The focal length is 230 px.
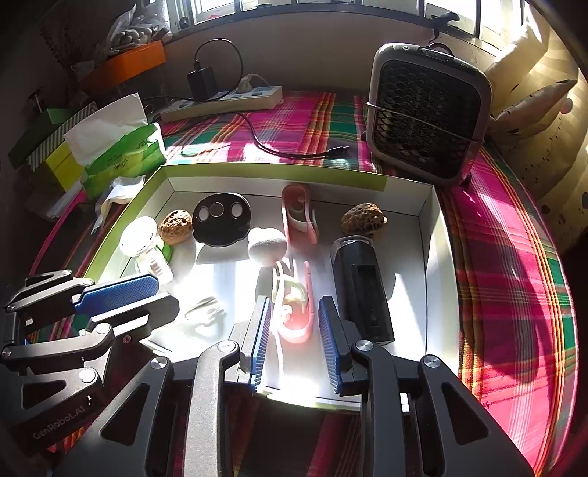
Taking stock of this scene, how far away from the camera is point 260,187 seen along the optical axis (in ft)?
0.608

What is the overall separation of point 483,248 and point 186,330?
9.60 inches

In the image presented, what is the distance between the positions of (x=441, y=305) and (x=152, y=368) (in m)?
0.143

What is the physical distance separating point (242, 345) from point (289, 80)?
1.786 feet

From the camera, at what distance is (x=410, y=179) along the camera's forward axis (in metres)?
0.197

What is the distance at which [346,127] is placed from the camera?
10.89 inches

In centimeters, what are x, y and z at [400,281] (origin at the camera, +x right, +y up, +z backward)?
(7.2, -2.4, -13.8)

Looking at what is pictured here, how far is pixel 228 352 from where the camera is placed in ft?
0.245

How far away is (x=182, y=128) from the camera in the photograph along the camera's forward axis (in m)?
0.330

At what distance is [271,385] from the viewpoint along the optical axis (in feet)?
0.352

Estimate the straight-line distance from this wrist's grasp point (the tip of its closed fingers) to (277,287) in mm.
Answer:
16

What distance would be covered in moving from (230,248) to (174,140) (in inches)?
10.45

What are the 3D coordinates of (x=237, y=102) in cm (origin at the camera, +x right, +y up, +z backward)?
(-9.4, 25.1, -32.8)

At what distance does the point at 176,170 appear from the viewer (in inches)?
7.50

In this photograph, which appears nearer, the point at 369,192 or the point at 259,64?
the point at 369,192

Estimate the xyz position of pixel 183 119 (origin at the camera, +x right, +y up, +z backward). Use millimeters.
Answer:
(-216, 253, -363)

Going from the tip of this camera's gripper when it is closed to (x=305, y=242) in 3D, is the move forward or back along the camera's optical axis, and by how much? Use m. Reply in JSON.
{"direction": "forward", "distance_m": 0.033}

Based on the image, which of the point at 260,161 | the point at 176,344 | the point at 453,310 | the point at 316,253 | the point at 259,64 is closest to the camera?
the point at 453,310

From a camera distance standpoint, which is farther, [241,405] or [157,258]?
[157,258]

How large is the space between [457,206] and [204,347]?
9.73 inches

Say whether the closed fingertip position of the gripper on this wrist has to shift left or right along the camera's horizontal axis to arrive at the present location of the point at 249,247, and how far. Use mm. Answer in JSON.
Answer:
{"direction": "left", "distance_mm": 27}

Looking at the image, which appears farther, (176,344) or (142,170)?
(142,170)

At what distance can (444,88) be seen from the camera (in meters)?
0.119

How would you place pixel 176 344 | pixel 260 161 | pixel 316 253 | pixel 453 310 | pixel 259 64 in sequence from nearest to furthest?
pixel 453 310
pixel 176 344
pixel 316 253
pixel 260 161
pixel 259 64

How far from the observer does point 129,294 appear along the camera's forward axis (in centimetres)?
10.9

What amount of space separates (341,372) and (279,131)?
0.284 meters

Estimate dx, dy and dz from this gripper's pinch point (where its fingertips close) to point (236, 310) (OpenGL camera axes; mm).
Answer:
(-36, -4, -6)
